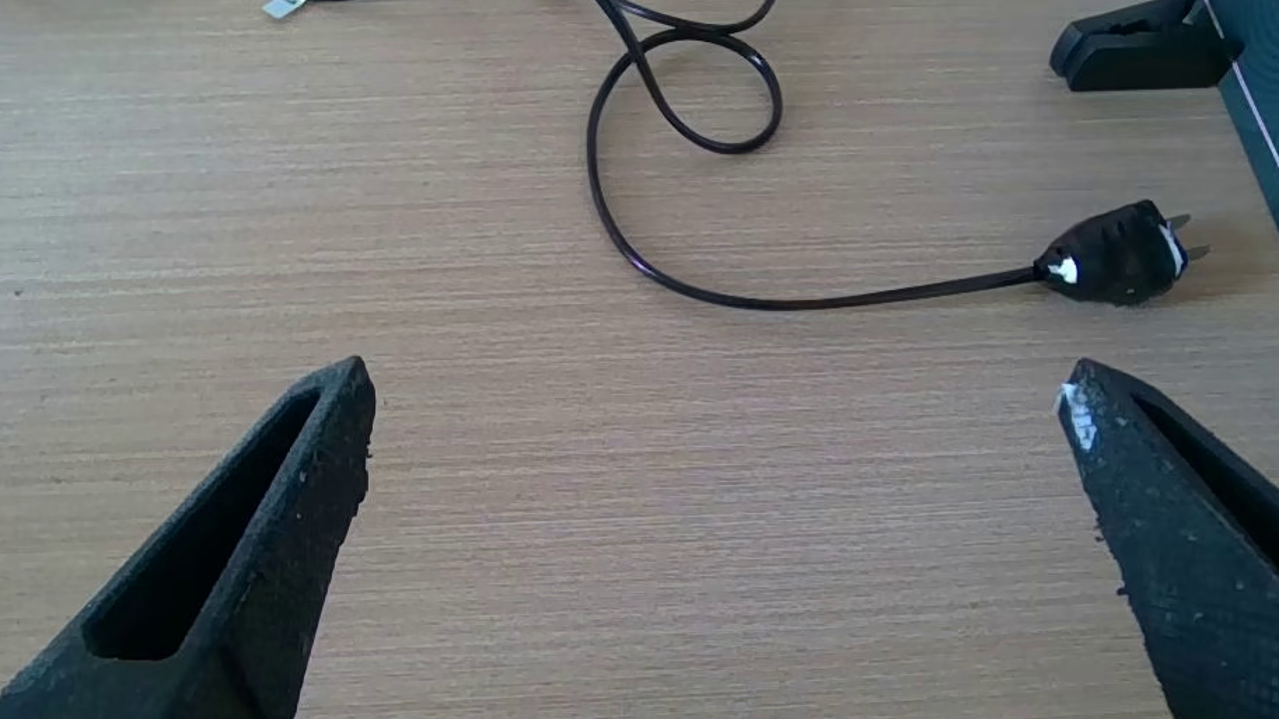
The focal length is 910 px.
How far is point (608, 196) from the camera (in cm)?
30.6
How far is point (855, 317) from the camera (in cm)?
28.8
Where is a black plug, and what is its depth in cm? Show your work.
Location: (1114, 262)
Endpoints: (1051, 288), (1176, 234)
Size in the image = √((1176 - 1051)² + (288 - 234)²) = 136 px
Real size ≈ 4.5 cm
Depth = focal length × real size / size in the image = 910 × 4.5 / 136 = 30.1 cm
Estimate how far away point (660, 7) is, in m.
0.343
